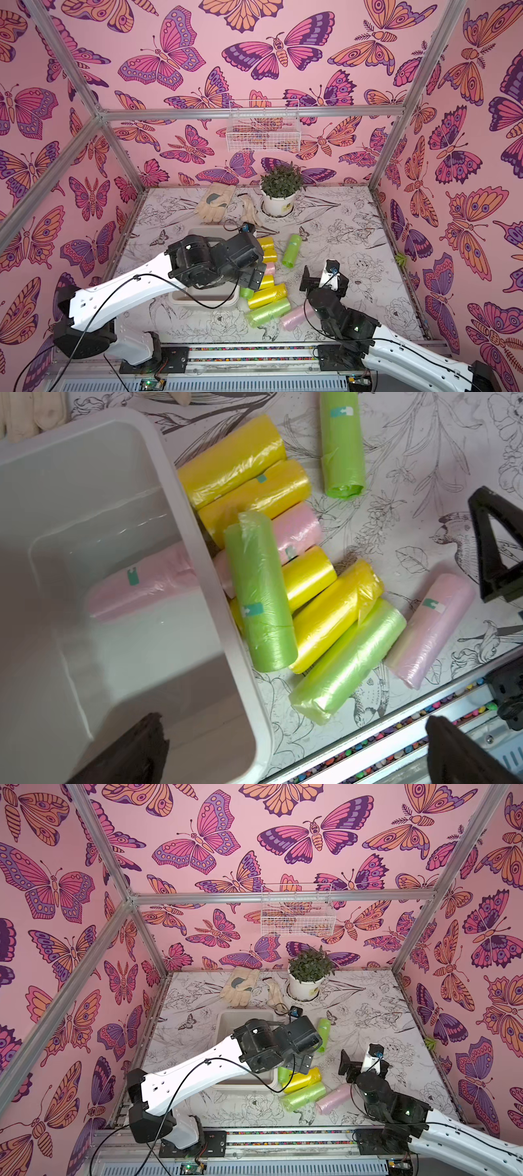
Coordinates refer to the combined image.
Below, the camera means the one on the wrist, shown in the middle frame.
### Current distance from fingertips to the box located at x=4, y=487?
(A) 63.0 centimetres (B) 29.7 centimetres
(B) 29.7 centimetres

